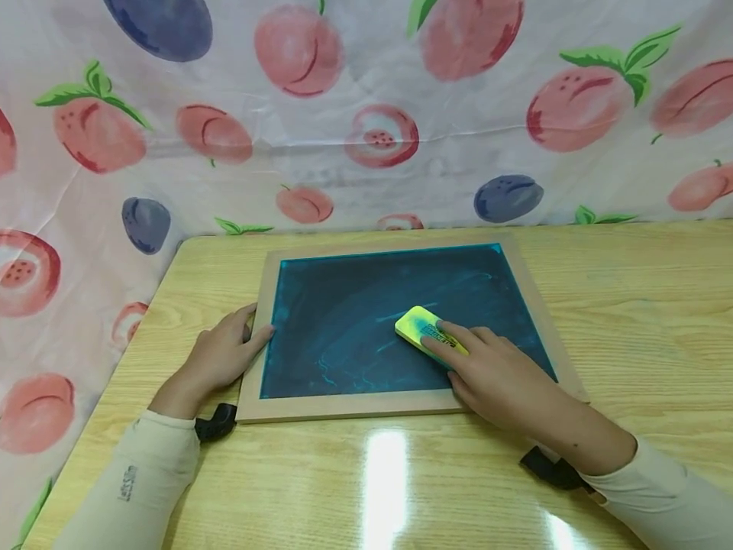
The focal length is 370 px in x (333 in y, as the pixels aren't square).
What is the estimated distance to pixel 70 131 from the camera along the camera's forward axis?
0.443 metres

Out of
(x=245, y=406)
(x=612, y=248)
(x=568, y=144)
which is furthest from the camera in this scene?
(x=612, y=248)

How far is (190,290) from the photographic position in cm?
58.1

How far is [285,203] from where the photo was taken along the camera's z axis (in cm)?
58.5

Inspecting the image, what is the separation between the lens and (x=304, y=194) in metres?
0.564

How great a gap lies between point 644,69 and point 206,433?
2.107 feet

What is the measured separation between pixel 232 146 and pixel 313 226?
198 millimetres

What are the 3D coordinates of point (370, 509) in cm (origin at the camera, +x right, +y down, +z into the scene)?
(0.4, 26.5, 37.2)

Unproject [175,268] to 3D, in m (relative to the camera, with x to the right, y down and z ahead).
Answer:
(-0.329, -0.012, 0.618)

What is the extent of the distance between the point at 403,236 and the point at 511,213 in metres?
0.176

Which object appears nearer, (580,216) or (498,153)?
(498,153)

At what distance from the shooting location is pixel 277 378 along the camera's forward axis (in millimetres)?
454

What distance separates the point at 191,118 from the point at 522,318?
20.12 inches

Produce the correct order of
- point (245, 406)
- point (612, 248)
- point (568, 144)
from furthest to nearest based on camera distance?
point (612, 248), point (568, 144), point (245, 406)

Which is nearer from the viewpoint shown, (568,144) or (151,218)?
(568,144)

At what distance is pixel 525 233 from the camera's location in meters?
0.602

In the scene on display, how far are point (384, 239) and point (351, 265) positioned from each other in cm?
8.5

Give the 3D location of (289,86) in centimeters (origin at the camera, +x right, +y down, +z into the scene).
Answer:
(-8.8, -23.8, 41.7)

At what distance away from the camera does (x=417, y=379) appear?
443 mm

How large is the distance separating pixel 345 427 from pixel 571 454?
0.227m

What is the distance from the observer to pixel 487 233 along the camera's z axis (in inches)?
24.01

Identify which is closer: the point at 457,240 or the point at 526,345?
the point at 526,345

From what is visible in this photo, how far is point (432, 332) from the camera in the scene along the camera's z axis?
1.484 ft
